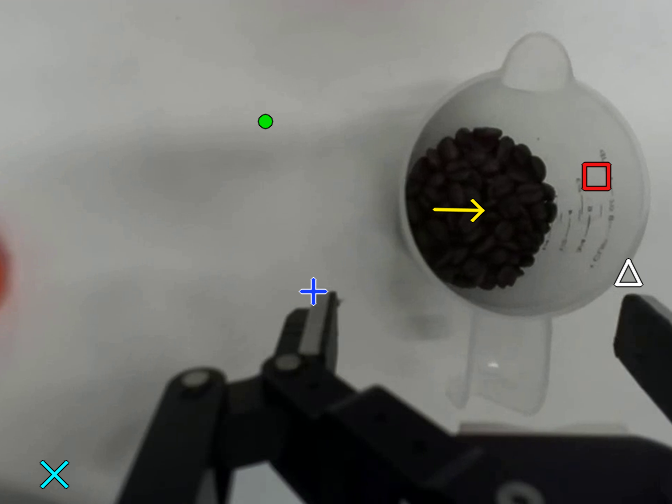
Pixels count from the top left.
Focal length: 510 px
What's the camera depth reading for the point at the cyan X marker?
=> Close to 266mm.
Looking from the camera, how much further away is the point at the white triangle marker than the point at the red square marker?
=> About 58mm.
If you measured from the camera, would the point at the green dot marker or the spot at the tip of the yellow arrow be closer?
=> The spot at the tip of the yellow arrow is in front.
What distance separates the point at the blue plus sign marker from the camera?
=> Approximately 261mm.
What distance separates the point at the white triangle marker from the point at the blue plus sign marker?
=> Roughly 163mm.
